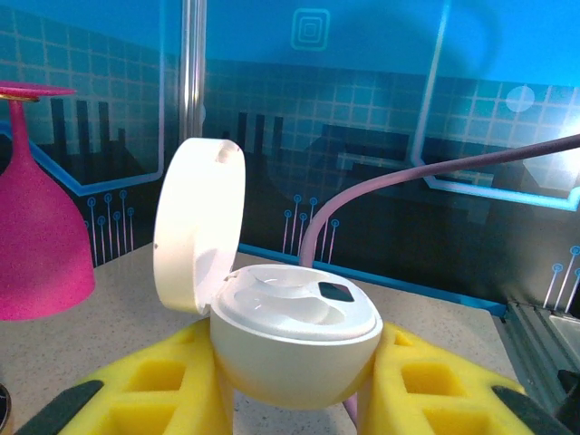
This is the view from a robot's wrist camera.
[request] Compare the depth of pixel [240, 36] and pixel [422, 375]. Which is farther?
[reply] pixel [240, 36]
[request] the depth at pixel [286, 146], in cm?
[reply] 76.9cm
[request] Which one is closer to the lens, pixel [497, 350] or pixel [215, 353], in this image?
[reply] pixel [215, 353]
[request] What's the distance from my viewpoint to pixel [547, 80], in cm?
[reply] 59.2cm
[request] Can you tell if pixel [95, 332] is more than 100cm away from the camera? Write 1 for yes and 0 for no.
[reply] 0
[request] How far is pixel [286, 146] away from pixel [497, 350], in cm?
[reply] 53.7cm
